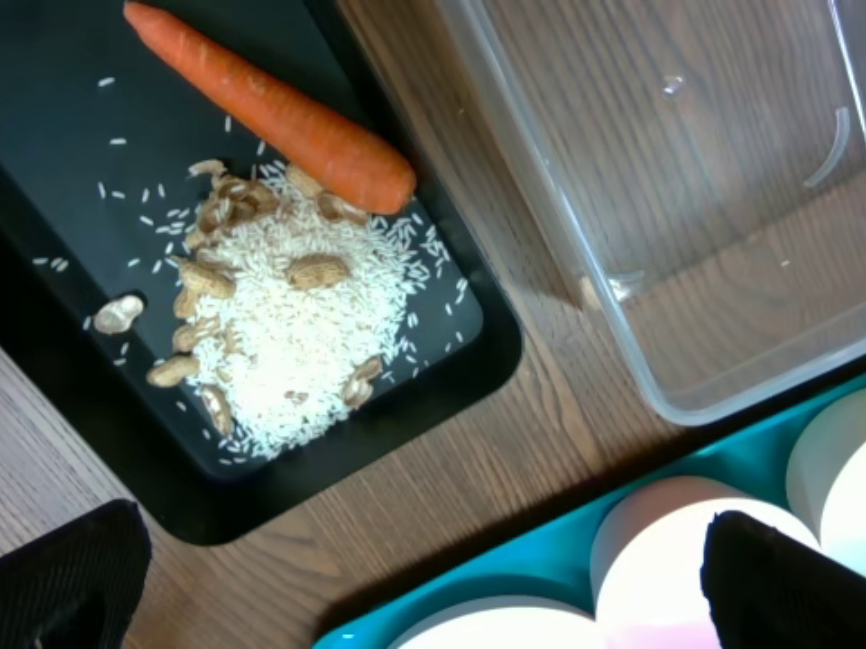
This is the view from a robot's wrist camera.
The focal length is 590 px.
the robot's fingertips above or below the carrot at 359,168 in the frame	below
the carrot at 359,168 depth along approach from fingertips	17 cm
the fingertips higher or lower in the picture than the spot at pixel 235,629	higher
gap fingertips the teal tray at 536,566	27 cm
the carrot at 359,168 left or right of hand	left
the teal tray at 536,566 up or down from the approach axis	down
